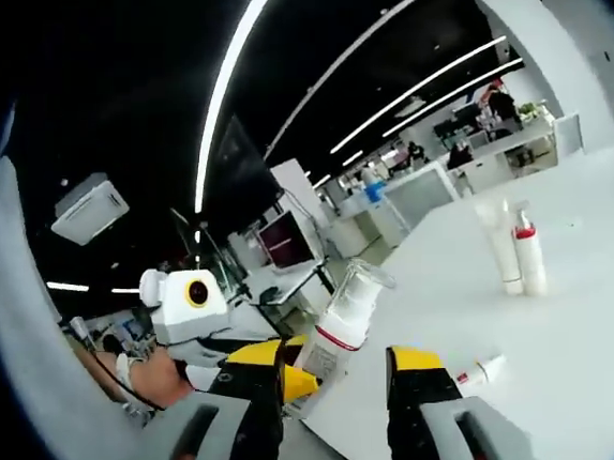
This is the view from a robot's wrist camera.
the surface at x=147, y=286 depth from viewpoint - 17.0 cm
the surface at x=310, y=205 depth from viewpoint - 508.2 cm
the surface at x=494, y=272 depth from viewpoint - 36.2 cm
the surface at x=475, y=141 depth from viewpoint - 281.9 cm
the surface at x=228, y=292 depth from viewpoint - 146.5 cm
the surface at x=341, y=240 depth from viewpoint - 405.2 cm
